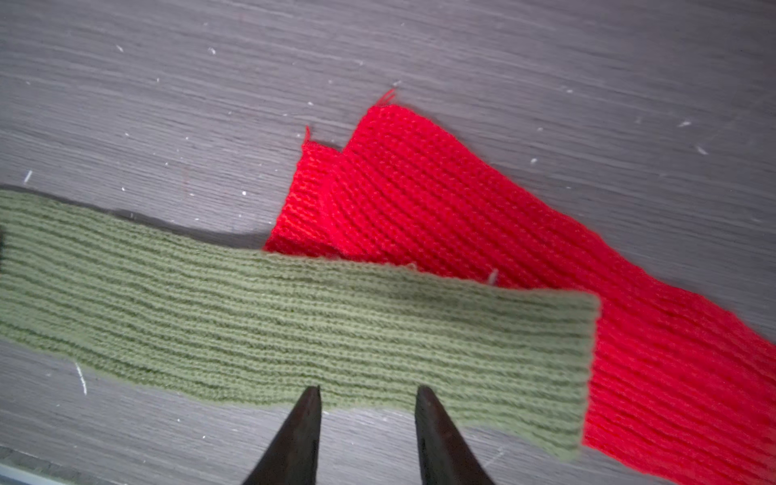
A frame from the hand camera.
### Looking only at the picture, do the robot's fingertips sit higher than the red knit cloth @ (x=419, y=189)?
no

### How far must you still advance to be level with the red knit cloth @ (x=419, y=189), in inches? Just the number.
3.6

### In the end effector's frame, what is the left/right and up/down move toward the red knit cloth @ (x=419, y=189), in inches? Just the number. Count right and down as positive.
0.9, -1.7

